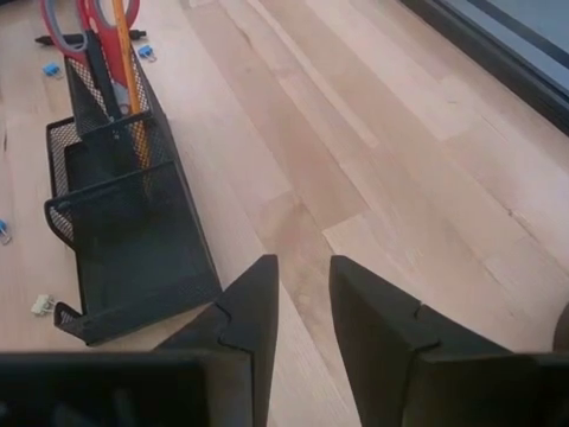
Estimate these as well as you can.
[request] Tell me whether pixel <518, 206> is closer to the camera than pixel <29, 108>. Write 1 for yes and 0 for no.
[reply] 1
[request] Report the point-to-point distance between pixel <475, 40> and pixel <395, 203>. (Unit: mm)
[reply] 214 mm
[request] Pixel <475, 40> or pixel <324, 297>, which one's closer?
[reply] pixel <324, 297>
